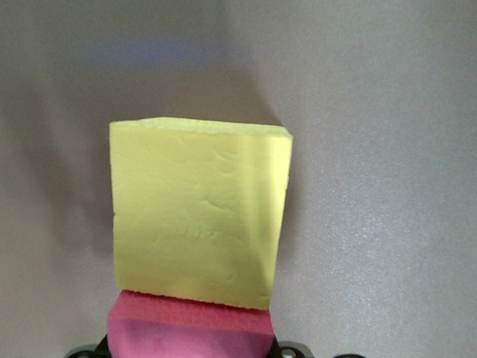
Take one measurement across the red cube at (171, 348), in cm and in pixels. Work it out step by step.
Actual size ≈ 5.8 cm
Opposite edges: (109, 348), (270, 348)
Size in the image = 270 − 109 = 161 px
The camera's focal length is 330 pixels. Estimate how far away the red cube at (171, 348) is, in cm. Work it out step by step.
Distance from the camera = focal length × actual size ÷ size in the image = 330 × 5.8 ÷ 161 = 11.9 cm
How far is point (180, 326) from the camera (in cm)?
11.9
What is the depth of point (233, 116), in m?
0.16
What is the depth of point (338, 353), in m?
0.18
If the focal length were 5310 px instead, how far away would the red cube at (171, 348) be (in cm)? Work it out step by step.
Distance from the camera = focal length × actual size ÷ size in the image = 5310 × 5.8 ÷ 161 = 191.3 cm
